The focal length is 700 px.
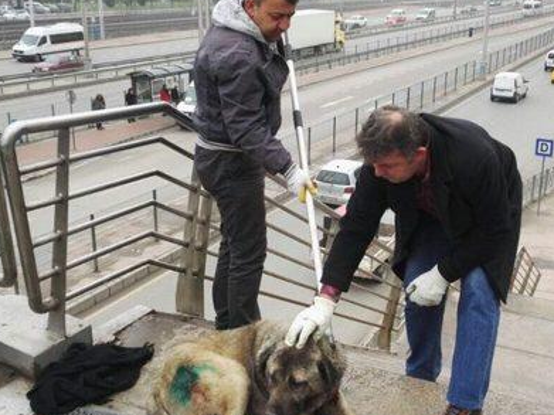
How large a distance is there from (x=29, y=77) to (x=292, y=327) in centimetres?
3044

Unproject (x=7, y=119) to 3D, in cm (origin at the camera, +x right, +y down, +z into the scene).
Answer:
(-867, -284, 2345)

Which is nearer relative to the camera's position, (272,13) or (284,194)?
(272,13)

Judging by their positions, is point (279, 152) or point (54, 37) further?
point (54, 37)

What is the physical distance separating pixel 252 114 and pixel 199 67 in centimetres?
35

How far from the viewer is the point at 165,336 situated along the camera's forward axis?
12.8 feet

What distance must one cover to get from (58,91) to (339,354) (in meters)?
29.3

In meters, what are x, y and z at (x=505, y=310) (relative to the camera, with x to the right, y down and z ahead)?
(2.83, 1.28, 8.47)

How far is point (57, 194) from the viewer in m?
3.23

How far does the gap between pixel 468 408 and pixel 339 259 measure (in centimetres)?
88

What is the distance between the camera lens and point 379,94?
33.0 metres

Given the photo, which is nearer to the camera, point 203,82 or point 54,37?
point 203,82

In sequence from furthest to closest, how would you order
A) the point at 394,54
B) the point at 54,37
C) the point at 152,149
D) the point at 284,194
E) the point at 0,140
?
the point at 394,54
the point at 54,37
the point at 152,149
the point at 284,194
the point at 0,140

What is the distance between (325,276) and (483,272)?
734mm

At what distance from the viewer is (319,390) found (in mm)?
2887

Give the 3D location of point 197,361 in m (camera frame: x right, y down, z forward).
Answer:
(-0.34, 0.66, 3.04)

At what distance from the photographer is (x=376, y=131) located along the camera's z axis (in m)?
2.73

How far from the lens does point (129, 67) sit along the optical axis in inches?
1425

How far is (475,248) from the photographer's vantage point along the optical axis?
299cm

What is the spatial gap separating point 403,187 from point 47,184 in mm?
6498

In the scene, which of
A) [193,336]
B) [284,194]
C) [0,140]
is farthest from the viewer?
[284,194]

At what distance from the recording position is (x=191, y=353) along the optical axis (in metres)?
3.10

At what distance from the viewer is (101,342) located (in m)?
3.78
